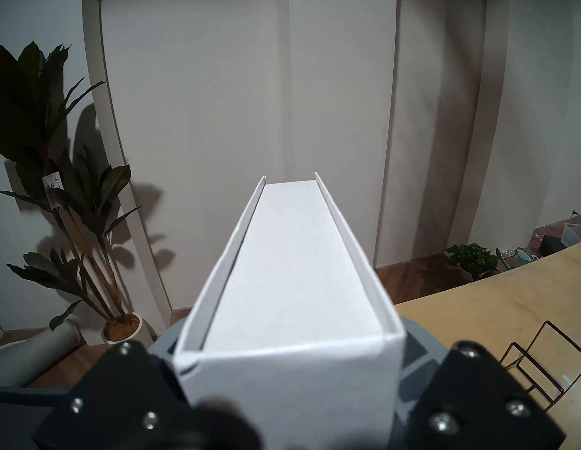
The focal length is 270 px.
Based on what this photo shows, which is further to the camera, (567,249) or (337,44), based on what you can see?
(337,44)

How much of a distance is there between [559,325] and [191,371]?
867 millimetres

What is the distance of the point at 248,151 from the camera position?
1381 mm

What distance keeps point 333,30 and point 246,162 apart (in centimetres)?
73.1

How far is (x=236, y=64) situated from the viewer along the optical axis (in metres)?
1.190

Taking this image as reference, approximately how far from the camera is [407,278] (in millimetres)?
1887

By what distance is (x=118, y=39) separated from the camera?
3.353 feet

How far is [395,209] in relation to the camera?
5.859 ft

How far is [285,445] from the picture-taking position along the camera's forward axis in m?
0.066

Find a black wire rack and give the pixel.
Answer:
(542,365)

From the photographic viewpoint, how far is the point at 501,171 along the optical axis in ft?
5.290

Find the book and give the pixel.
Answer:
(292, 265)

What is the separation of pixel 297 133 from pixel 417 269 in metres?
1.404

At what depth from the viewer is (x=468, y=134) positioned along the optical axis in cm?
165.6

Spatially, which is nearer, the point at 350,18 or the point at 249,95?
the point at 350,18

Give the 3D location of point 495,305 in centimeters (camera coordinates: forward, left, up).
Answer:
(62.3, -53.1, -21.0)

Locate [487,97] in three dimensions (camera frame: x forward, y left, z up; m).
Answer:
(1.469, -1.221, 0.800)

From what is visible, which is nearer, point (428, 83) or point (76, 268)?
point (76, 268)

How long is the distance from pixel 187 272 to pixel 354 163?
1.160m
